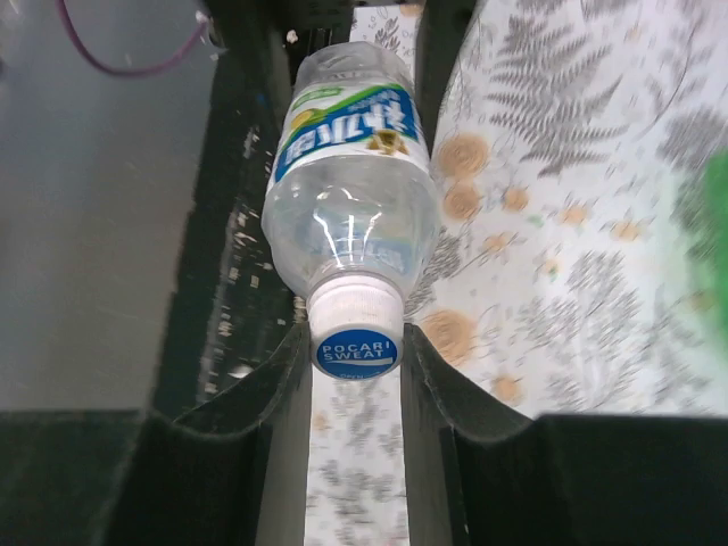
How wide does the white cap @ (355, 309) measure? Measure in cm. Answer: 2.8 cm
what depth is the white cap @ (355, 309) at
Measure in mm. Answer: 133 mm
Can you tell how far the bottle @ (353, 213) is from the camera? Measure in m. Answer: 0.149 m
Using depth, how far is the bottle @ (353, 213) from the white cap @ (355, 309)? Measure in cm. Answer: 3.5 cm
